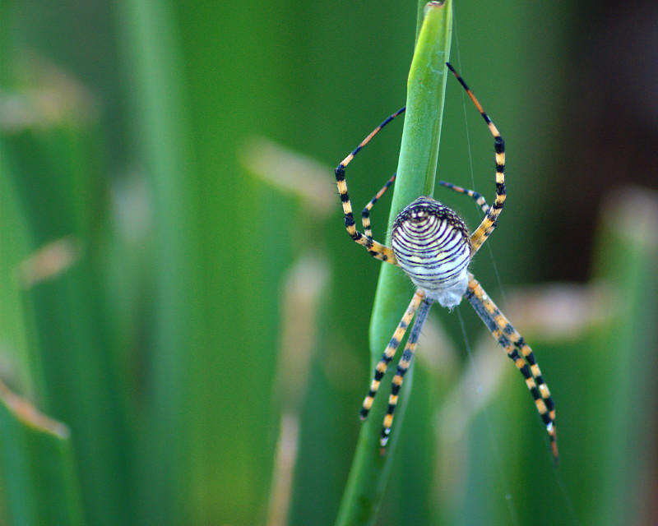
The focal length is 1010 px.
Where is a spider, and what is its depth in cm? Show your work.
Pixel: (441, 274)
Edge pixels: (395, 113), (556, 461)
Span in pixels = √((556 − 395)² + (461 − 113)²) = 383 px
Physical span ≈ 5.6 cm
Depth = focal length × physical span / span in pixels = 1010 × 5.6 / 383 = 14.8 cm
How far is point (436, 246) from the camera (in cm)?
14.3
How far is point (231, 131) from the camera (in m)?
0.217
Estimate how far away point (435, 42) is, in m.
0.113
